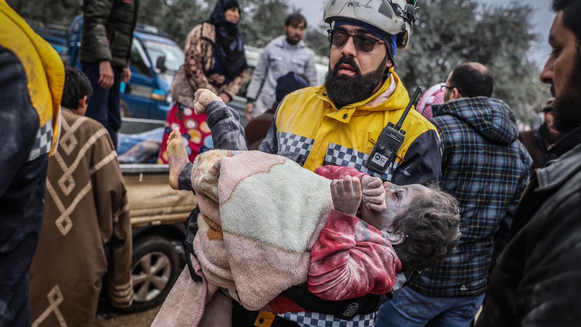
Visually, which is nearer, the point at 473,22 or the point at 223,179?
the point at 223,179

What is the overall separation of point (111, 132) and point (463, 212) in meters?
3.57

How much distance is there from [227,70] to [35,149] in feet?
12.4

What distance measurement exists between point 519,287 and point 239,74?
176 inches

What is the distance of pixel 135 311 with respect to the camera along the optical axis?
4250mm

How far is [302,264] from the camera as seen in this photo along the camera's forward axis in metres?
1.61

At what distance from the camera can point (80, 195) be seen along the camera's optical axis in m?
3.27

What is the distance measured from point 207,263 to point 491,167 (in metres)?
2.18

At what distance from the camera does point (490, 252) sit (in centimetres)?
325

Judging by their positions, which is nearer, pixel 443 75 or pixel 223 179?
pixel 223 179

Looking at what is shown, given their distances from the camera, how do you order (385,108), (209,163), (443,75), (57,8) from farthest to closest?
(57,8)
(443,75)
(385,108)
(209,163)

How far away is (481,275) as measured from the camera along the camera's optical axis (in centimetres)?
316

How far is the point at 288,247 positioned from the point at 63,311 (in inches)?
98.9

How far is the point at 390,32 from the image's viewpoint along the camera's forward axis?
2309 millimetres

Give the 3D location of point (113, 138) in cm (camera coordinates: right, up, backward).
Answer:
(-188, 27, -474)

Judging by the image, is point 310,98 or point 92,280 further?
point 92,280

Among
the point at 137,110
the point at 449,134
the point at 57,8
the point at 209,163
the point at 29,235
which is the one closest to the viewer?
the point at 29,235

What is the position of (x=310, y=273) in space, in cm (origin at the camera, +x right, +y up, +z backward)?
(7, -40, -161)

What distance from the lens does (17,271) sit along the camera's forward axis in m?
1.46

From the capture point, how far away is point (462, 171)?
3033mm

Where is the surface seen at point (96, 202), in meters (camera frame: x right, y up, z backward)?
(-1.49, -0.30, -3.42)

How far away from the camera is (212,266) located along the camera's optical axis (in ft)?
5.72

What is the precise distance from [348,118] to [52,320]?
8.70 ft
